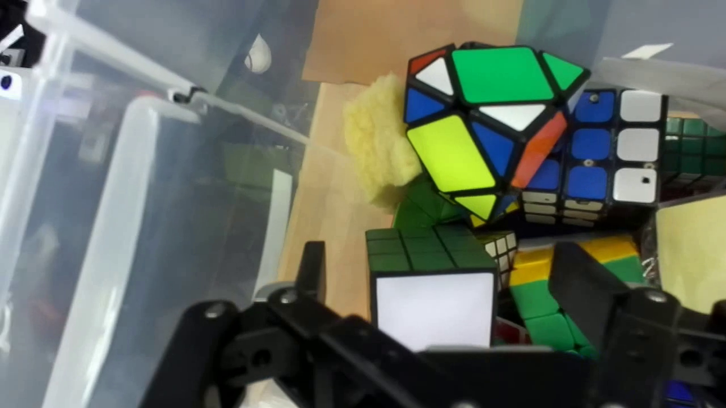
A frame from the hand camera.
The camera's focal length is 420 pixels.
Please tell me whether the many-coloured faceted puzzle located at (494, 119) or the blue-and-white cube located at (616, 148) is farther from the camera. The blue-and-white cube
Find the distance between the surface at (610, 28) and the camera. Measure in centimetres. Roughly 17.0 centimetres
what is the distance from camera to the surface at (690, 161) minus the distance to the surface at (125, 142)
Measure in centimetres. Roughly 9.9 centimetres
What's the camera depth reading for the surface at (602, 326) in centimetres? Roughly 13.0 centimetres
does the surface at (26, 266) sit closer to the lens than the surface at (443, 109) does Yes
Please estimate how far the many-coloured faceted puzzle located at (494, 119) lies from the surface at (102, 68). Measure in centimetres. Roughly 12.5 centimetres
Depth reading at the surface at (102, 68) in centimetres? Roughly 10.6 centimetres
